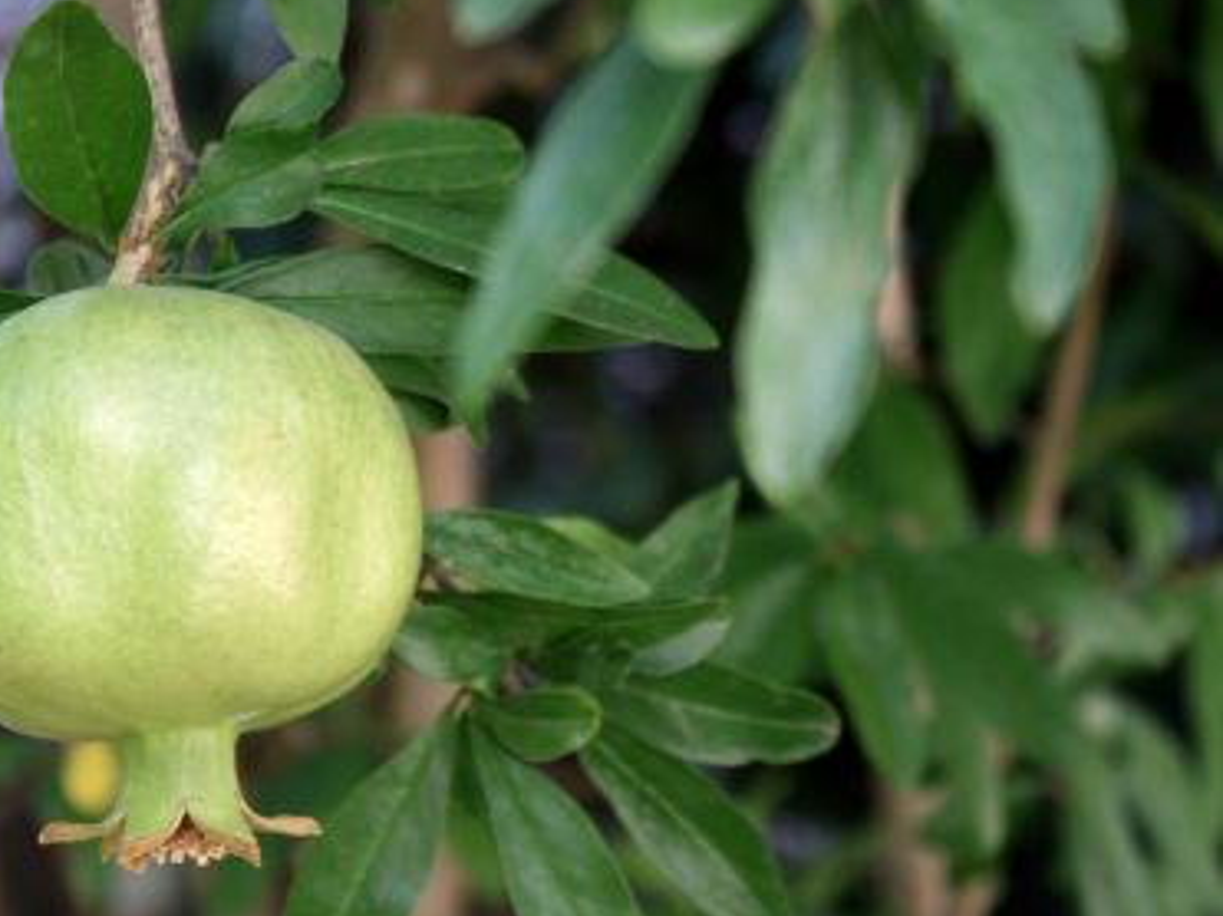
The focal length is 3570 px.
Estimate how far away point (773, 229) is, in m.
0.42
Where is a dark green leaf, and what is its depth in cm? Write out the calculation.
Pixel: (819, 261)
Opposite edges: (779, 502), (855, 31)
Size in pixels = √((855 - 779)² + (502 - 31)²) = 477 px
Real size ≈ 5.6 cm
Distance = focal length × real size / size in pixels = 3570 × 5.6 / 477 = 41.9 cm
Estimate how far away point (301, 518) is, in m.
0.49
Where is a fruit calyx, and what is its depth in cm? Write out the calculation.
Pixel: (179, 805)
Opposite edges: (41, 831), (311, 818)
Size in pixels = √((311 - 41)² + (831 - 818)²) = 270 px
Real size ≈ 4.0 cm
Distance = focal length × real size / size in pixels = 3570 × 4.0 / 270 = 52.9 cm
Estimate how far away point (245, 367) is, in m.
0.49
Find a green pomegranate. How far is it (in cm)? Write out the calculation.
Pixel: (159, 538)
Opposite edges: (87, 294), (252, 861)
Size in pixels = √((252 - 87)² + (861 - 294)²) = 591 px
Real size ≈ 8.2 cm
Distance = focal length × real size / size in pixels = 3570 × 8.2 / 591 = 49.5 cm
